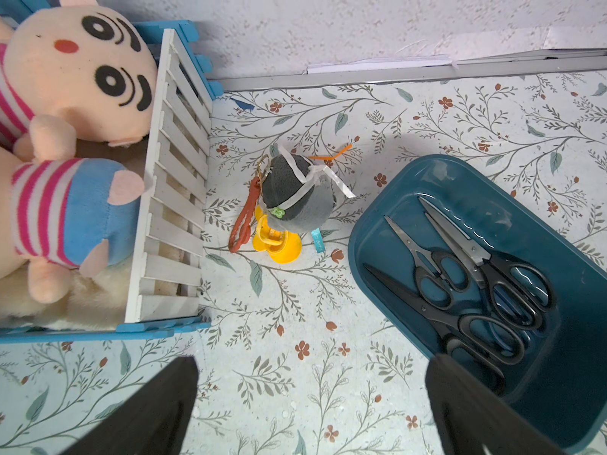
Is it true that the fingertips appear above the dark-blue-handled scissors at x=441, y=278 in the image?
no

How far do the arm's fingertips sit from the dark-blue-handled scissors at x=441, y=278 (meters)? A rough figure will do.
0.23

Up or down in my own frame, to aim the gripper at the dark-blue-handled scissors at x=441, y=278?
down

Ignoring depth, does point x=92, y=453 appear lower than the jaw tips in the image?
yes

